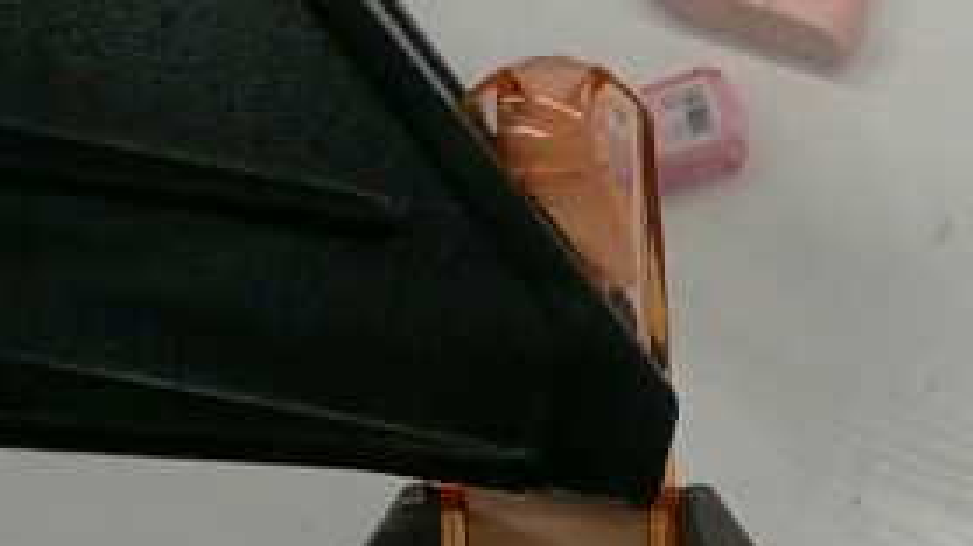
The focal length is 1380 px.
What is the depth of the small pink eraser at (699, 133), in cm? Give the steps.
Real size ≈ 2.7 cm
Edges: (686, 72), (710, 178)
Apparent size = √((710 − 686)² + (178 − 72)²) = 109 px
Distance from the camera = focal length × real size / apparent size = 1380 × 2.7 / 109 = 34.2 cm
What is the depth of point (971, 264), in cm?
32.5
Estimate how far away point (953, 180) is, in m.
0.332
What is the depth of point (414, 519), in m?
0.135
